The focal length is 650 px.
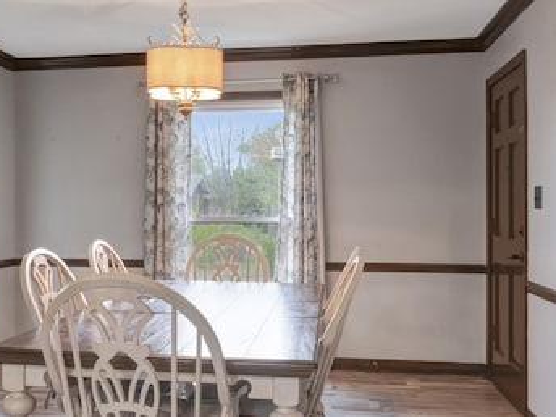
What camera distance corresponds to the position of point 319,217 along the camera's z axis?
5.04 meters

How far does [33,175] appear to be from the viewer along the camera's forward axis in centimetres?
538

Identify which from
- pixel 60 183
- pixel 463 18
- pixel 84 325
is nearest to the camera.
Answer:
pixel 84 325

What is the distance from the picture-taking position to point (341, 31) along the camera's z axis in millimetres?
4696

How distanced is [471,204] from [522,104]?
3.73 feet

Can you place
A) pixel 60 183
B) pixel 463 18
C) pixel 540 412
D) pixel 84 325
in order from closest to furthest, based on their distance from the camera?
pixel 84 325
pixel 540 412
pixel 463 18
pixel 60 183

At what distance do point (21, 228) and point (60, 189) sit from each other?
1.59ft

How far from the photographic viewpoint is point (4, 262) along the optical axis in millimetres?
5156

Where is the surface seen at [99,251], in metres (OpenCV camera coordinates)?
(-1.00, 0.24, 3.57)

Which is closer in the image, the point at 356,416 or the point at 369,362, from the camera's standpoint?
the point at 356,416

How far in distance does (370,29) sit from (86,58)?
2.30 meters

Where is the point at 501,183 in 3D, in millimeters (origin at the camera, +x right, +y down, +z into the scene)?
(1535, -172, 4691)

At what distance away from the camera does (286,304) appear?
3.02 m

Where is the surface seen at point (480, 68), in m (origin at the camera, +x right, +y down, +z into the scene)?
(1.49, -1.03, 5.01)

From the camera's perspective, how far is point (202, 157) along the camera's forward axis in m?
5.37

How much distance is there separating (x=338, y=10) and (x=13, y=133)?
294 centimetres

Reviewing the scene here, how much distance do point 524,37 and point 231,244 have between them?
2154 mm

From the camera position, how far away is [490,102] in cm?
490

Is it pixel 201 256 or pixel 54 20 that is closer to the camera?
pixel 54 20

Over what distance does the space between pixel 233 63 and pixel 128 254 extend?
177 cm

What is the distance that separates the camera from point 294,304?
302 centimetres

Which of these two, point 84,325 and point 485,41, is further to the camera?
point 485,41

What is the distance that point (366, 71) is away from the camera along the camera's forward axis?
511 cm
